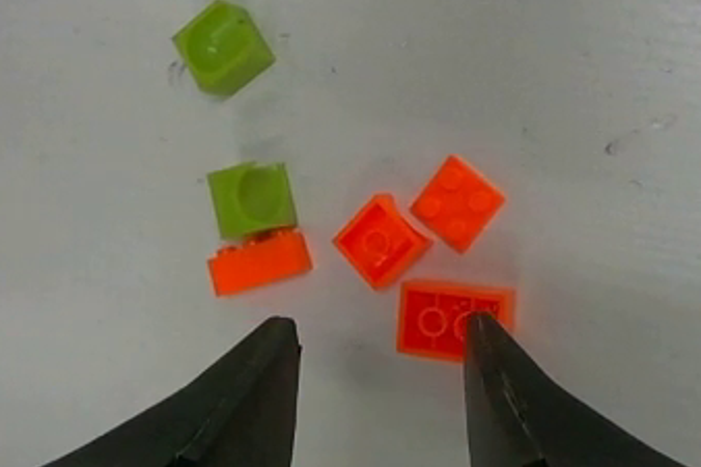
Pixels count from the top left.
left/right distance from the fingertips to the green lego located at 222,48
Tell me briefly.
0.038 meters left, approximately.
Is the small orange lego located at 378,241 within 0.04 meters of the gripper's line of approach? True or false?
true
